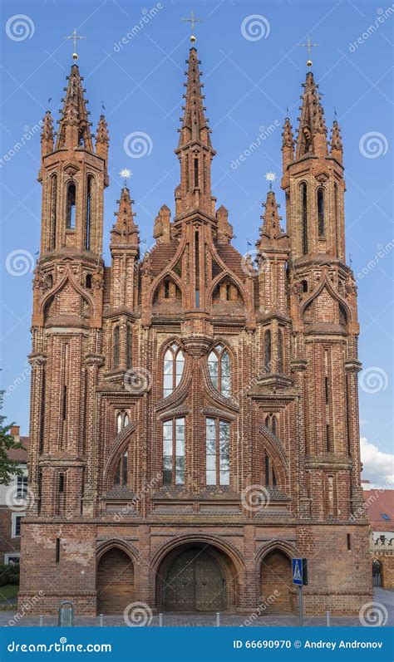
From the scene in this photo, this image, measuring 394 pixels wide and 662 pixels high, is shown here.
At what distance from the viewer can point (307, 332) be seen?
33375 mm

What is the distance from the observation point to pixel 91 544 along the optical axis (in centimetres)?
3020

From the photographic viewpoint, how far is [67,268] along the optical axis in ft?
108

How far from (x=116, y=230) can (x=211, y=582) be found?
48.1 feet

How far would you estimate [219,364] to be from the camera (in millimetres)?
33469

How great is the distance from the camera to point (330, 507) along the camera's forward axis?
104 feet

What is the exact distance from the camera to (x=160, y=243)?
3606cm

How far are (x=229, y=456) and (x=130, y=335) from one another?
6.25 m

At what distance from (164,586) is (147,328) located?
33.3 feet

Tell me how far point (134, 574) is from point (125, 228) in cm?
1381

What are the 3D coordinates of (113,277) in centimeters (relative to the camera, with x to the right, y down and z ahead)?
(-340, -217, 3306)

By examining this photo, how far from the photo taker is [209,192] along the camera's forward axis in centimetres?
3509

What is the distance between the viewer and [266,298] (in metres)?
33.7

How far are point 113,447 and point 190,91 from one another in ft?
53.4

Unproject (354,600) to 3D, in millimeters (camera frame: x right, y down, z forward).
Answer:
(5958, 10218, 30688)

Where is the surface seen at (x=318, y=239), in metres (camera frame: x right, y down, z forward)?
(5.22, -3.92, 34.78)

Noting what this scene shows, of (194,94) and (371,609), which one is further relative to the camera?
(194,94)

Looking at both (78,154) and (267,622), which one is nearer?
(267,622)

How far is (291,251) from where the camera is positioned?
1387 inches

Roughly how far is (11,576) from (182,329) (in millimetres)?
17228
